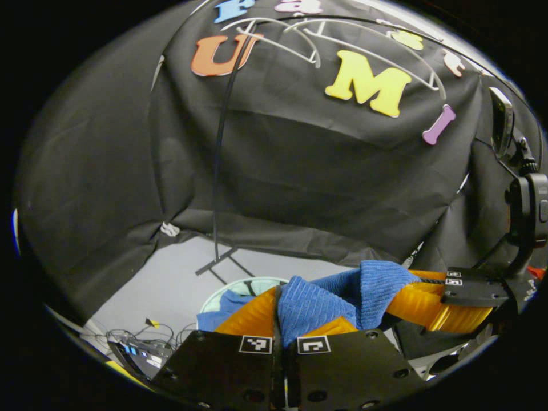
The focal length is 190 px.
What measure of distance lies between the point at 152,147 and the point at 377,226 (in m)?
1.244

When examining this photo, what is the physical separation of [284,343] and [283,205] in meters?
0.827

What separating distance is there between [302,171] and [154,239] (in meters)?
0.910

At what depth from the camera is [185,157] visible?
2.603 feet

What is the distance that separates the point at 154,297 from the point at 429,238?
5.131 feet

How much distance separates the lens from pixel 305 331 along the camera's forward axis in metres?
0.075

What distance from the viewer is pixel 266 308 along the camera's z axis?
103 mm

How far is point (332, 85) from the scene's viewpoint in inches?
20.19

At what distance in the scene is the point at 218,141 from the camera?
55.4cm

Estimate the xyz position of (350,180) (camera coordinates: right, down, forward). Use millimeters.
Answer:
(337, -127, 756)

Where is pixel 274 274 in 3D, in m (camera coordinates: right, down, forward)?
(0.000, 0.411, 0.901)

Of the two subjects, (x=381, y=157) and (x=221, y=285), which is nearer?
(x=381, y=157)

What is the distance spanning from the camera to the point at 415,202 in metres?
0.733

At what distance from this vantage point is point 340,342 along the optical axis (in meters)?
0.058

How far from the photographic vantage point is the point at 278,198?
865 millimetres

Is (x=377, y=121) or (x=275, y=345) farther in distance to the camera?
(x=377, y=121)

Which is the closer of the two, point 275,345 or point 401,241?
point 275,345

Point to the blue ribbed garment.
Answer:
[317,302]
